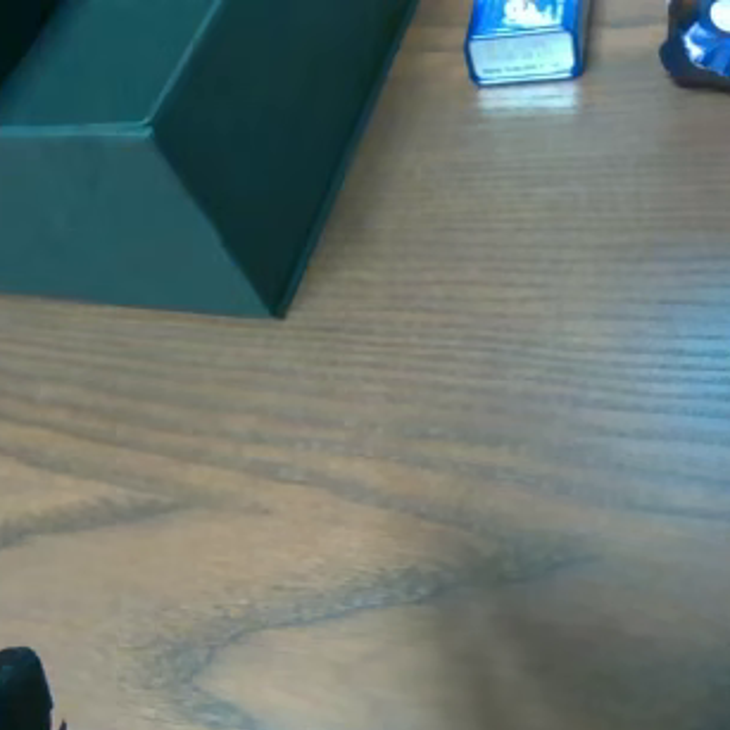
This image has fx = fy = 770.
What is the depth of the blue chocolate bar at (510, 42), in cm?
26.6
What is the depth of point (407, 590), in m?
0.195
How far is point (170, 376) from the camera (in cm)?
25.0
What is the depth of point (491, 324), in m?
0.229
